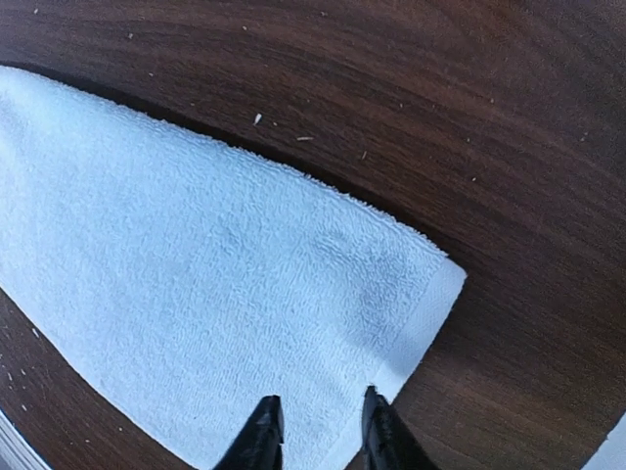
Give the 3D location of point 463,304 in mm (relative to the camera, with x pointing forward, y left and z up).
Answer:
(127, -61, -29)

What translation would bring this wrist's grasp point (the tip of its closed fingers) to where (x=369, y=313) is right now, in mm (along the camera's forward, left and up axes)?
(40, -19, 21)

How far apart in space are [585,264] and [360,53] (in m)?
0.14

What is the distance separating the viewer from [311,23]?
0.431 feet

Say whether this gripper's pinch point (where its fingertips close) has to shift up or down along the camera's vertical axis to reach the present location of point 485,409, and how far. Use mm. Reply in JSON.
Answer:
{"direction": "down", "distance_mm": 29}

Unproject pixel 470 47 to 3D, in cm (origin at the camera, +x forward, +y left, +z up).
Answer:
(11.9, -6.7, 8.1)

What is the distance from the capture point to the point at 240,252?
0.470ft

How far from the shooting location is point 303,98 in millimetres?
135

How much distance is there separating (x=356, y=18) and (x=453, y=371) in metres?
0.16

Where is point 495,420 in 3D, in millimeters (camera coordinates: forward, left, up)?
(127, -86, -90)

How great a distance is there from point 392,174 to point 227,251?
0.08 m

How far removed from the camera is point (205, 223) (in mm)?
145

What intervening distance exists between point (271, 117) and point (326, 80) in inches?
1.12

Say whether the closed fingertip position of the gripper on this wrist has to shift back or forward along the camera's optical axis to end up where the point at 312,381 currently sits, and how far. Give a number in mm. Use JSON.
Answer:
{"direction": "forward", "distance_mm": 48}

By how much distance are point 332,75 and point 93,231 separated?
0.504 ft

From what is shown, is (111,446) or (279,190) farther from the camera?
(111,446)

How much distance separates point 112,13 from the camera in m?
0.15

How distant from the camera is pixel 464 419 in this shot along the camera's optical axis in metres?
0.13

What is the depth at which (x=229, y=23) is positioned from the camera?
0.14 m

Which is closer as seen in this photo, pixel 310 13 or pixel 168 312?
pixel 310 13

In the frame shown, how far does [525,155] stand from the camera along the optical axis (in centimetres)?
11.8

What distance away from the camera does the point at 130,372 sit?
16.2cm

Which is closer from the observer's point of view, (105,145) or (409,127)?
(409,127)

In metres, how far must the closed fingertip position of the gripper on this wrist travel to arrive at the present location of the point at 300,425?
0.06

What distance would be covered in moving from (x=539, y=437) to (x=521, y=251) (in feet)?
0.34
